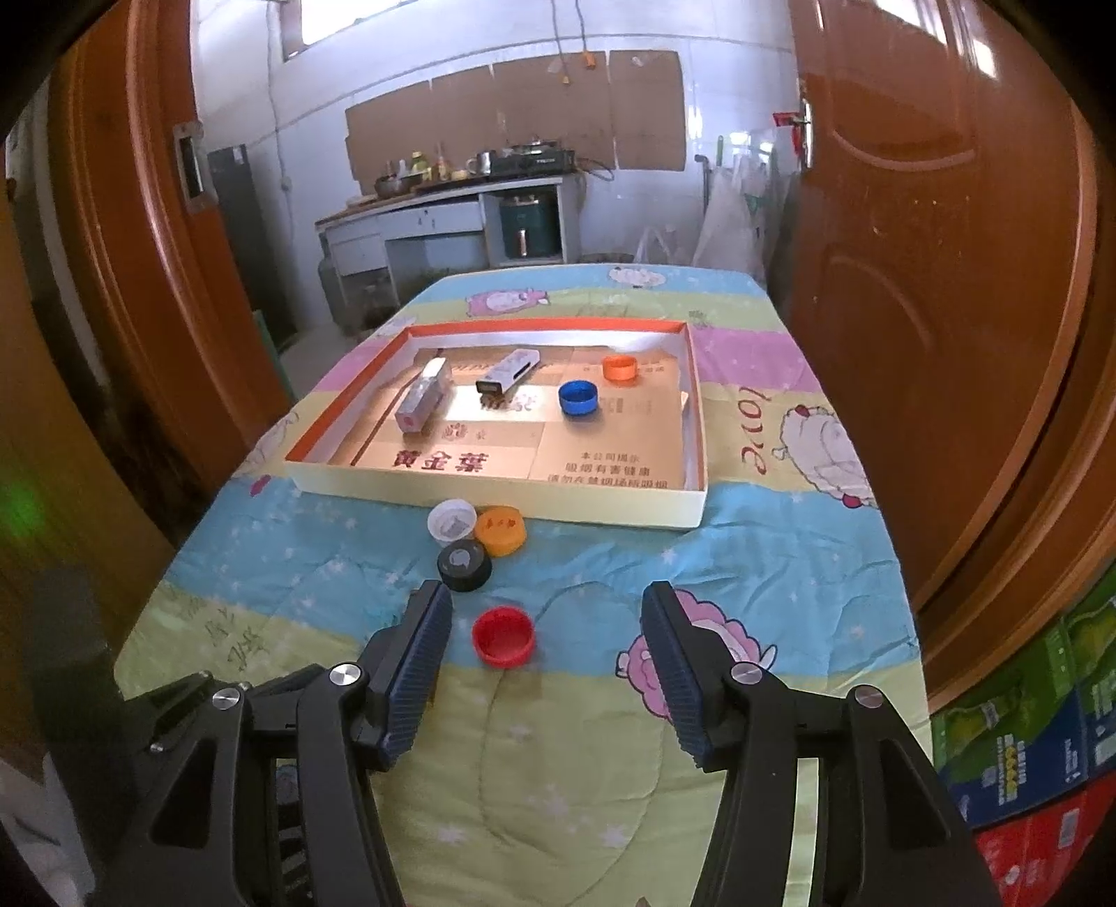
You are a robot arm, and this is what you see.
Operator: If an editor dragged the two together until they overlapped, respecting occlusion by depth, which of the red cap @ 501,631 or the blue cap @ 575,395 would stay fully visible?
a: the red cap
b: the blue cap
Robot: a: the red cap
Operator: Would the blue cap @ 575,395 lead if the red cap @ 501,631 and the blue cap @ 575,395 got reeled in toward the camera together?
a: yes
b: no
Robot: b: no
